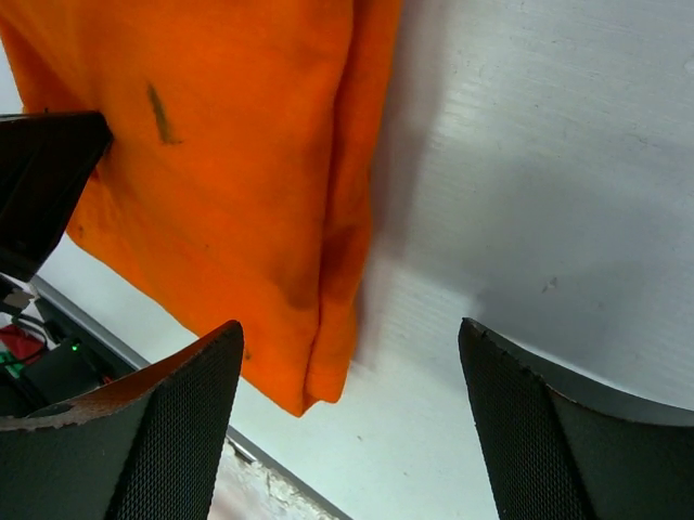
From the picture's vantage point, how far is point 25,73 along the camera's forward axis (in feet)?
0.656

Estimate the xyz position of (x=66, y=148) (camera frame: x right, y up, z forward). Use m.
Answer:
(-0.128, 0.052, 0.187)

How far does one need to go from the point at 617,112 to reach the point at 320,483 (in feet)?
0.999

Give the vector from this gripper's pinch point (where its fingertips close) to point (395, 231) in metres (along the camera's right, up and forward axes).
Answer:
(0.015, 0.030, 0.002)

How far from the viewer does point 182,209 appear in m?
0.181

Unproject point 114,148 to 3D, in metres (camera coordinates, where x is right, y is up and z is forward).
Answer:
(-0.114, 0.056, 0.200)

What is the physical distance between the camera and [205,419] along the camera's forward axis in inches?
4.24

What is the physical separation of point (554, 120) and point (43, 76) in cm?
22.5

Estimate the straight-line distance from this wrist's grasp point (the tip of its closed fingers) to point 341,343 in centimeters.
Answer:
2.9

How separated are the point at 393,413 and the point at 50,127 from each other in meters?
0.201

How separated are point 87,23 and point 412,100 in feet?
0.431

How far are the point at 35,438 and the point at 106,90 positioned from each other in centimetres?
17.0

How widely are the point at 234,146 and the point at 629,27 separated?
0.113 metres

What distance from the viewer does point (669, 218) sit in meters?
0.102

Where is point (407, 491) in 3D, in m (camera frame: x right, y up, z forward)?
(0.030, -0.129, 0.244)

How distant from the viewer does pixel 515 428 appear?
0.317 ft

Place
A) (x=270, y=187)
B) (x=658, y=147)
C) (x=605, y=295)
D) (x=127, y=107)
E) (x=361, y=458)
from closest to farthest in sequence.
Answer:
1. (x=658, y=147)
2. (x=605, y=295)
3. (x=270, y=187)
4. (x=127, y=107)
5. (x=361, y=458)

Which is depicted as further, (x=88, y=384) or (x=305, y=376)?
(x=88, y=384)

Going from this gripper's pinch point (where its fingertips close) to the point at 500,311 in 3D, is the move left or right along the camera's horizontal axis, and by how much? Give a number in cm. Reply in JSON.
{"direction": "right", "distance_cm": 5.0}

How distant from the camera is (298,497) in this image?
1.107 feet

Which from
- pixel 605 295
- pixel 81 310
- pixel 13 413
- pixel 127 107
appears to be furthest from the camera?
pixel 81 310

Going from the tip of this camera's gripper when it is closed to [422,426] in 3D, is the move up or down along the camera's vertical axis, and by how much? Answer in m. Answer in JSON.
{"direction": "down", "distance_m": 0.058}

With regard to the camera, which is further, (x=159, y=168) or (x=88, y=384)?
(x=88, y=384)

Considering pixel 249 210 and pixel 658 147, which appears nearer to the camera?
pixel 658 147

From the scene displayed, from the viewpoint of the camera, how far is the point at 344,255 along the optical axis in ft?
0.501

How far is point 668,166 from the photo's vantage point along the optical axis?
0.317 ft

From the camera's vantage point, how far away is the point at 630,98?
94 mm
